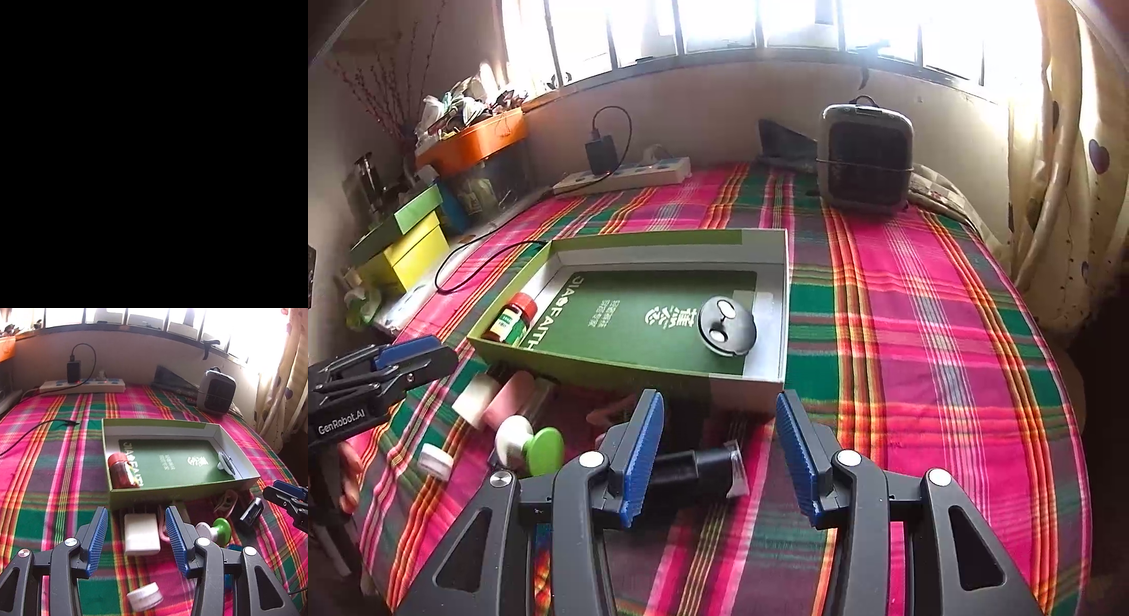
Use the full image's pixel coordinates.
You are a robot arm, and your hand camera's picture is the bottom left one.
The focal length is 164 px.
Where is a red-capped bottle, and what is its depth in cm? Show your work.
Position in the image: (121, 471)
Edge pixels: (109, 473), (131, 469)
Size in the image = √((131 − 109)² + (473 − 469)²) = 22 px
True size ≈ 2.5 cm
Depth = focal length × true size ÷ size in the image = 164 × 2.5 ÷ 22 = 18.6 cm
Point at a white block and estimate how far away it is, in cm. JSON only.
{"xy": [141, 533], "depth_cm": 14.6}
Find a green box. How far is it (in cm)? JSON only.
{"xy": [178, 492], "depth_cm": 17.8}
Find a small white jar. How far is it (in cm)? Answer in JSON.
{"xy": [145, 597], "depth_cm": 9.9}
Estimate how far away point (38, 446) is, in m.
0.236
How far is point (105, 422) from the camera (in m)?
0.256
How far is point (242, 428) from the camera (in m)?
0.429
